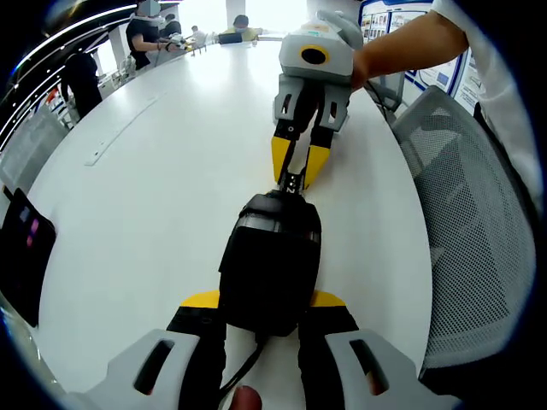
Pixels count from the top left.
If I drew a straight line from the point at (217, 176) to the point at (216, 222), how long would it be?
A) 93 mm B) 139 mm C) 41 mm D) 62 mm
D)

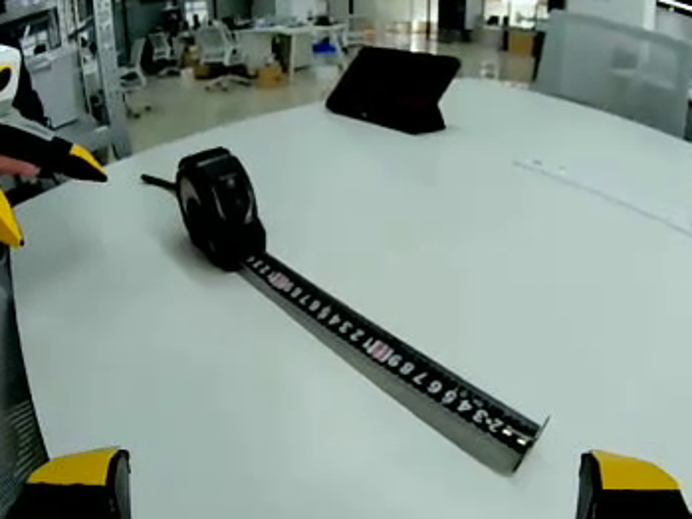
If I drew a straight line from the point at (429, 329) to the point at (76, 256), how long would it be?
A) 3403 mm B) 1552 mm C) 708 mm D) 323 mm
D)

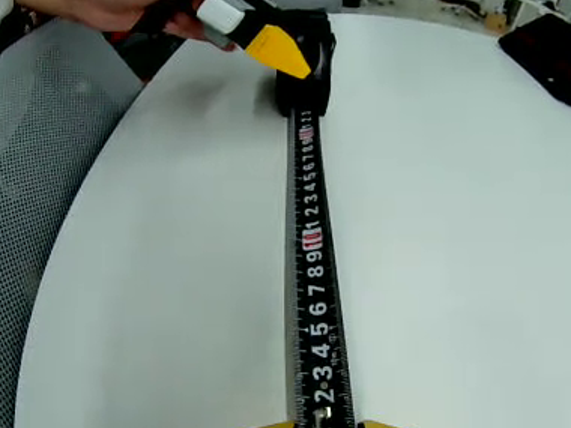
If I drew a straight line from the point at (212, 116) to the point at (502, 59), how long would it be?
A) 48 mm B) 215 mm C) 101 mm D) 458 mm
D)

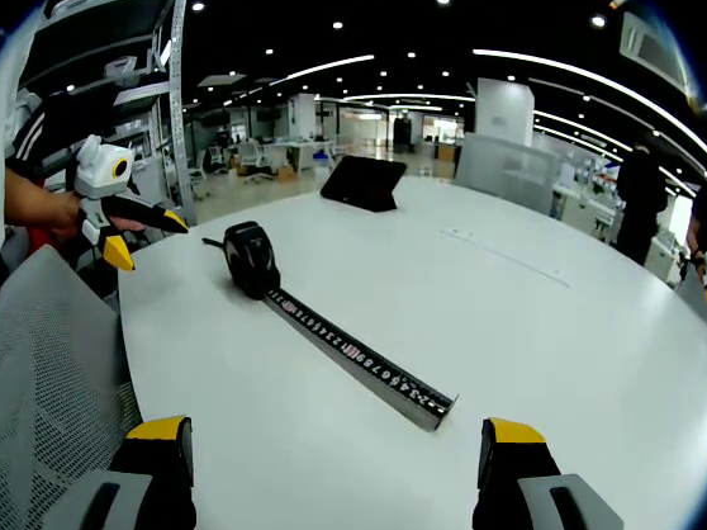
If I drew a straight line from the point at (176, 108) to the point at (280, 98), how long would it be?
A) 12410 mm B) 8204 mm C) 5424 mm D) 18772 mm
C)

